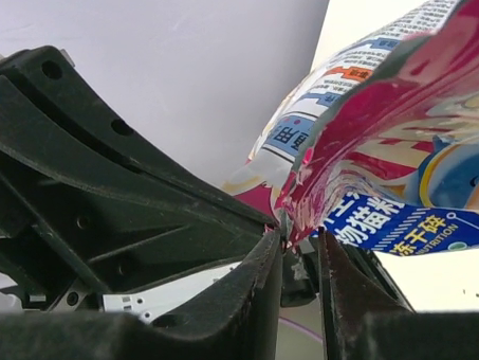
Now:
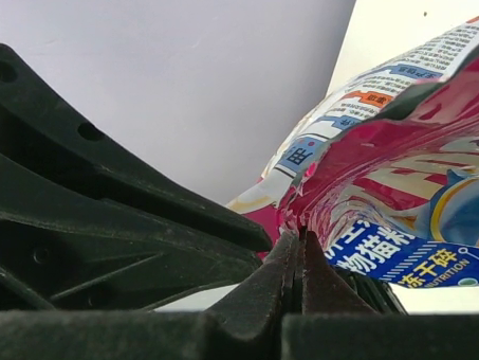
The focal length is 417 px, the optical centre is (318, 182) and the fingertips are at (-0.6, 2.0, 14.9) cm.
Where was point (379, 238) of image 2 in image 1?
[369, 209]
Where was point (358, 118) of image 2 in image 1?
[342, 93]
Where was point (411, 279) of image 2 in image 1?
[403, 247]
